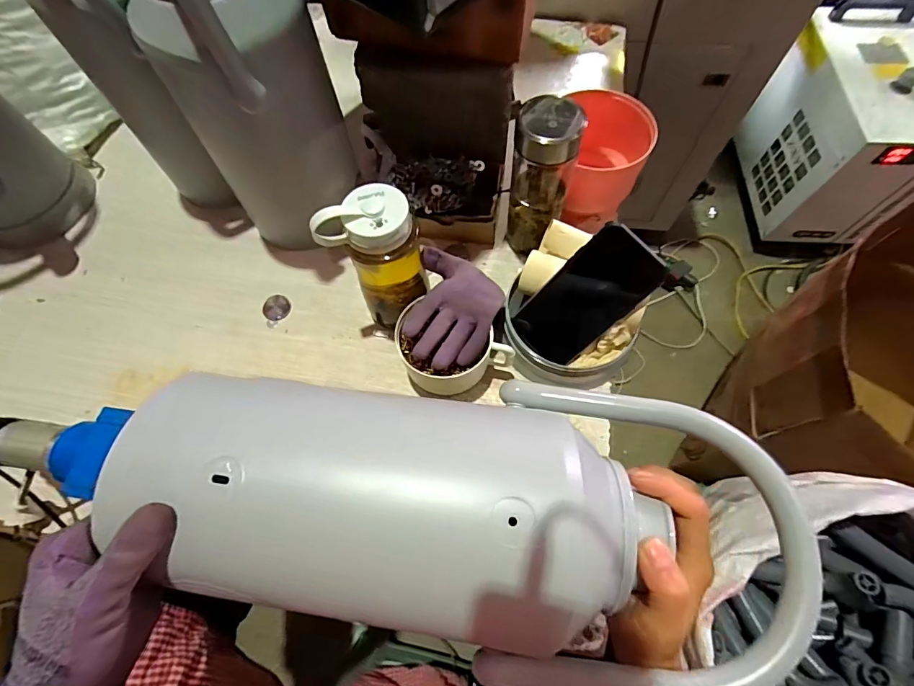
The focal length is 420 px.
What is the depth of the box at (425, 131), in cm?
54.9
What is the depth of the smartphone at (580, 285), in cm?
47.1
